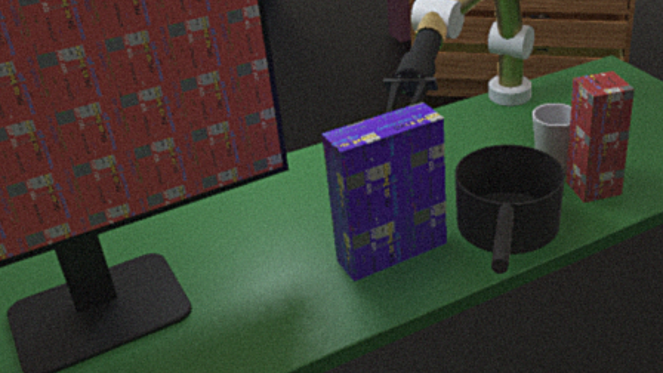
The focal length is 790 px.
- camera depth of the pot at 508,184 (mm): 1298
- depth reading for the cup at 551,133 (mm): 1276
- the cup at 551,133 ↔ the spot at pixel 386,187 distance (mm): 343
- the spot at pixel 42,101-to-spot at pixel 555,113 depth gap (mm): 340
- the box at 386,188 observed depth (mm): 1109
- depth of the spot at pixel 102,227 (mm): 1106
